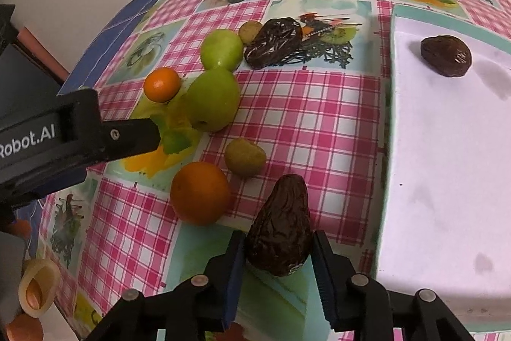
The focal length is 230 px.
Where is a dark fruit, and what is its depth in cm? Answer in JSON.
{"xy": [279, 234], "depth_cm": 10.0}
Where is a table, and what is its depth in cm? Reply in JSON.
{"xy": [314, 115], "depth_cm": 14.8}
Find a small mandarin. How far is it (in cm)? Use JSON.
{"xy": [162, 84], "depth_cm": 16.9}
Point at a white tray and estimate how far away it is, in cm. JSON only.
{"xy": [466, 183], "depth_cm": 10.5}
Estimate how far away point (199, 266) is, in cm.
13.1
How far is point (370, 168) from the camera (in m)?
0.128
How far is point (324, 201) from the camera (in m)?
0.128
